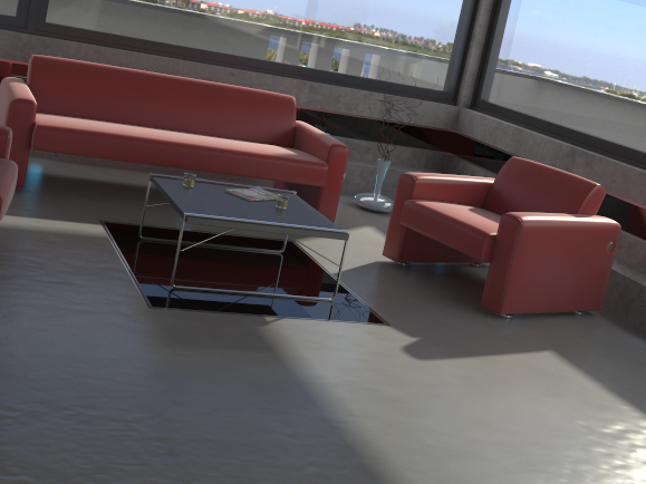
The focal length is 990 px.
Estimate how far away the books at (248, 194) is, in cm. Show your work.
Opposite edges: (227, 193), (274, 193)
Real size ~ 30.4 cm
Apparent size = 274 - 227 = 47 px
Depth = focal length * real size / apparent size = 990 * 30.4 / 47 = 640.3 cm
